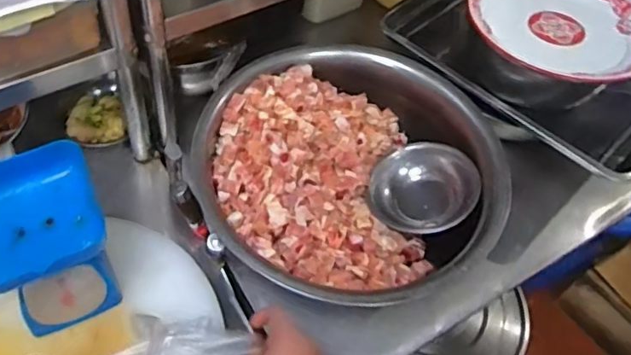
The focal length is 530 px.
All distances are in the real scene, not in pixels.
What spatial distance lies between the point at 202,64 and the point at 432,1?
490mm

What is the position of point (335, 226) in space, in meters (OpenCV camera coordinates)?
(0.024, 0.068, 0.787)

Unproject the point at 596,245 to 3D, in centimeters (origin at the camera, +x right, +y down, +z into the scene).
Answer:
(70.6, 16.4, 152.2)

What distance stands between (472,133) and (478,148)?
0.025 meters

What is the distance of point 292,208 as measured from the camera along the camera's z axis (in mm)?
777

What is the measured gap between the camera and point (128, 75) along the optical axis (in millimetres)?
759

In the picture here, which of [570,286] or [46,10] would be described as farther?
[570,286]

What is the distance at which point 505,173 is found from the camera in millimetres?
817

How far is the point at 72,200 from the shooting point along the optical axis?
2.067ft

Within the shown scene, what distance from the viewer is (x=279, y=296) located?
81.2 centimetres

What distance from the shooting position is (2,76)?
0.652 metres

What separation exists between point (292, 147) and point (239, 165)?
87mm

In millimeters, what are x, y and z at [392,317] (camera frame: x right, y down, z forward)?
(105, 197, 819)

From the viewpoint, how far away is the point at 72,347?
69.3cm

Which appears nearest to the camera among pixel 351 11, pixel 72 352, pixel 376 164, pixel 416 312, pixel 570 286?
pixel 72 352

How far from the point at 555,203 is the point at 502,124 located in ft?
0.526

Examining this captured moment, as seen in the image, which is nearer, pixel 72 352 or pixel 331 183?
pixel 72 352

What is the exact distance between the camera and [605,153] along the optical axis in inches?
37.84

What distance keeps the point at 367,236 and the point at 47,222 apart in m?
0.453

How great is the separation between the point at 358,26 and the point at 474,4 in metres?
0.331

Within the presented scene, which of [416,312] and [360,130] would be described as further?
[360,130]

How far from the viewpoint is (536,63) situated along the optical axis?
895mm

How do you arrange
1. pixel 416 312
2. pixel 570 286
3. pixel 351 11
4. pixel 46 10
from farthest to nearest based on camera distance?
pixel 570 286, pixel 351 11, pixel 416 312, pixel 46 10
